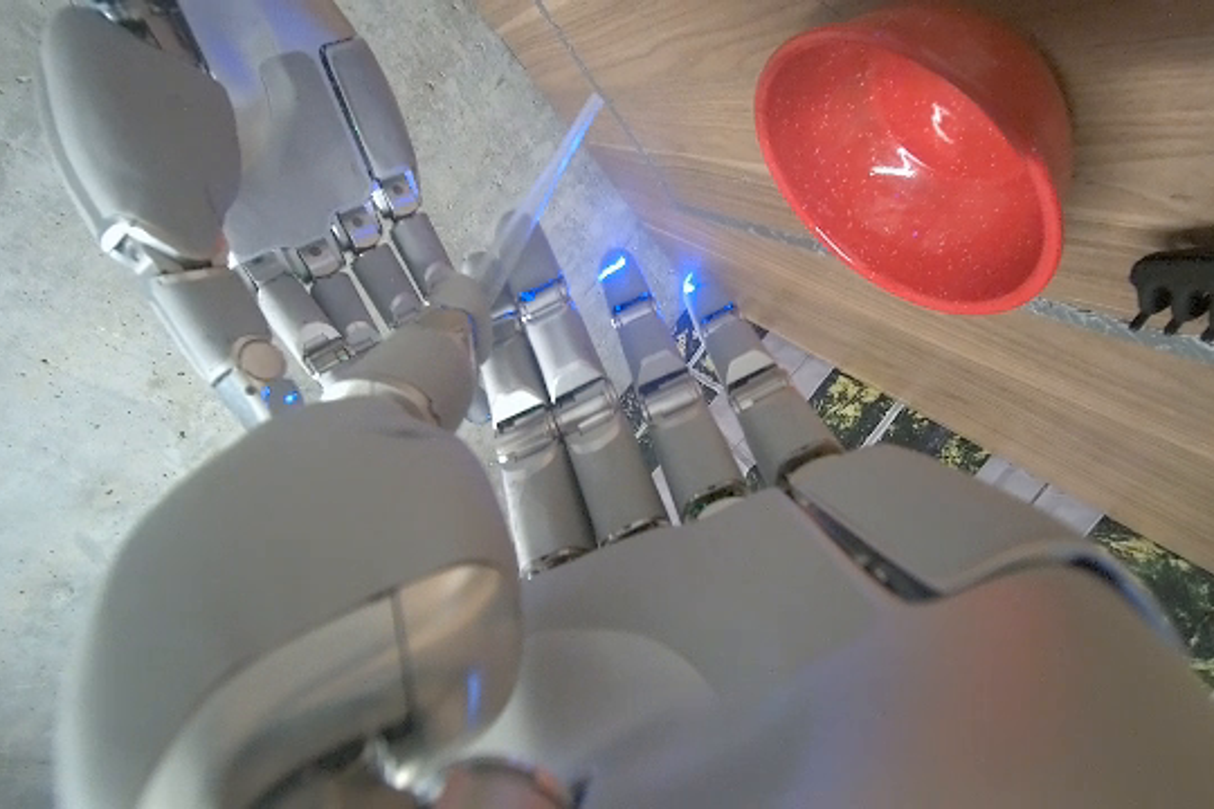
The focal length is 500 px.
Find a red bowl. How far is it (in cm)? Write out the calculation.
Pixel: (911, 113)
Opposite edges: (767, 160), (1071, 160)
Span in the image = 1071 - 767 = 304 px
True span ≈ 14.5 cm
Depth = focal length × true span / span in the image = 500 × 14.5 / 304 = 23.8 cm
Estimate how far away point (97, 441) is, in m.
0.709
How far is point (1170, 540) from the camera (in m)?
0.395
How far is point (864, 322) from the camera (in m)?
0.516
